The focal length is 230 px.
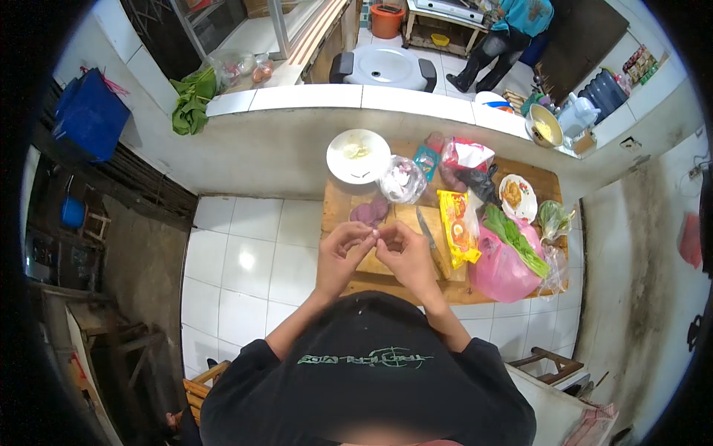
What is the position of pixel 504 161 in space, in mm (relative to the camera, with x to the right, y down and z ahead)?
(570, -255, 818)

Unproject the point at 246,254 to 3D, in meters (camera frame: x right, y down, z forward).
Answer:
(-0.829, 0.218, 1.367)

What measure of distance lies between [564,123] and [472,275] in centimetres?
96.4

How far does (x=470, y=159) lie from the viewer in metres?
0.698

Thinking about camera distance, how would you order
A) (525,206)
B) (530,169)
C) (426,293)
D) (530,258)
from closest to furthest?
(426,293)
(530,258)
(525,206)
(530,169)

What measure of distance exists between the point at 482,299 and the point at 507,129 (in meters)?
0.622

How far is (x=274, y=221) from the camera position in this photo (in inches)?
57.49

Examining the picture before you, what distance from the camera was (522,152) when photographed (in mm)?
790

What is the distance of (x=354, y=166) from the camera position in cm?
76.2

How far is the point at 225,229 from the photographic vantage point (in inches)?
54.22

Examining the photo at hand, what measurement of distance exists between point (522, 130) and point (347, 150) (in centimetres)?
68.3

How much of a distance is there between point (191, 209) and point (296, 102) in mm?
1306

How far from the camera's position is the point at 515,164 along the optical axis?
2.735 feet

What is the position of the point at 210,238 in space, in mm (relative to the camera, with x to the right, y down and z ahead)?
(-1157, 117, 1357)

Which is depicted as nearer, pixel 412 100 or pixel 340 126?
pixel 412 100

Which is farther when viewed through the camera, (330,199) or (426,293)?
(330,199)

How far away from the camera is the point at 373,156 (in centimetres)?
76.8

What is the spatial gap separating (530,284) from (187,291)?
2019 mm

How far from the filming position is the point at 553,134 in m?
0.657

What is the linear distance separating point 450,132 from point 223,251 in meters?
1.553

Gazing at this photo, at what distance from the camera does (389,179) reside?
2.248ft

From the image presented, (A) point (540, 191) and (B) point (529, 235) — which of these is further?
(A) point (540, 191)

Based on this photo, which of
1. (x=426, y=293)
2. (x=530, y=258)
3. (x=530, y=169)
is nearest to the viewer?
(x=426, y=293)
